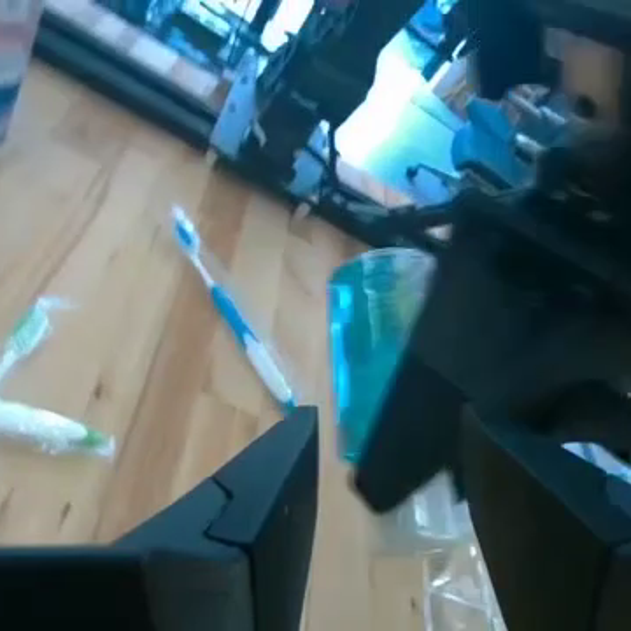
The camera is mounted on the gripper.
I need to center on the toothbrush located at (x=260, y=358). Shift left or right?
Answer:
left
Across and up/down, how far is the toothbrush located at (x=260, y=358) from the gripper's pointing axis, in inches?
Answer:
2.8 inches to the left / 4.4 inches down
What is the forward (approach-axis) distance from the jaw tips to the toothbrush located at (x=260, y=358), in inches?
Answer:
11.2 inches
